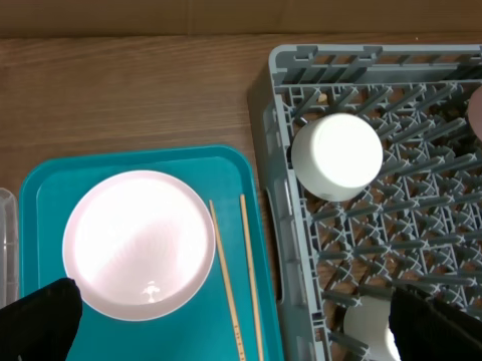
[request] Is there more horizontal room between the pale pink round bowl seen at (139,245) and the left edge of the photo than between it and the right edge?
[reply] no
[request] Relative to the cup seen at (337,149), is steering to the right a move toward or away from it?
[reply] toward
[request] Taking min over x of the image's centre point and the cup seen at (337,149), which would be picked, the object or the centre?
[reply] the centre
